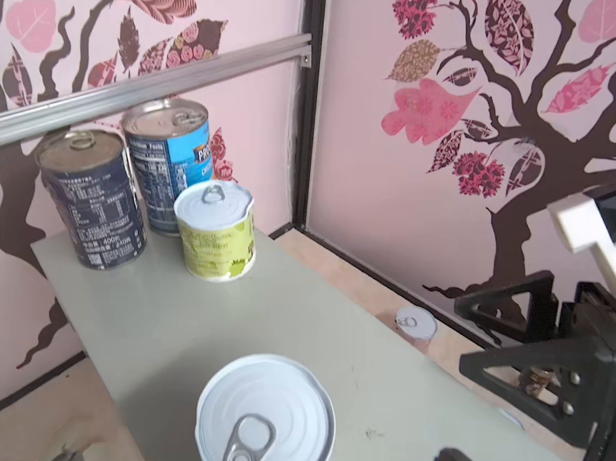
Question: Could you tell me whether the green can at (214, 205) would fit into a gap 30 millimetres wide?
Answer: no

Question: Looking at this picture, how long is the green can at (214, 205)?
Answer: 95 millimetres

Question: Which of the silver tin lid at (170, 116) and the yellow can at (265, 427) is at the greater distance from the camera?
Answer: the silver tin lid

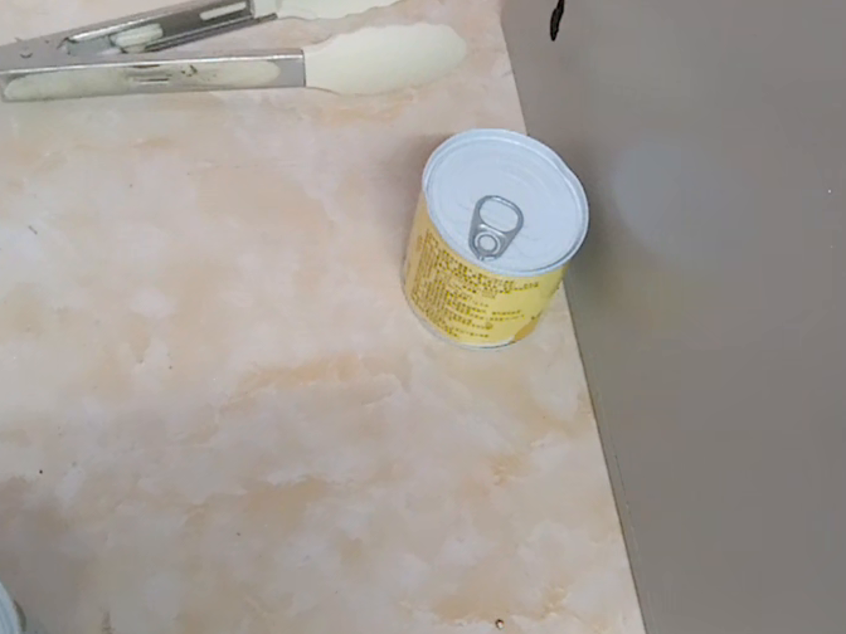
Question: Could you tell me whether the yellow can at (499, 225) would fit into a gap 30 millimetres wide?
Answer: no

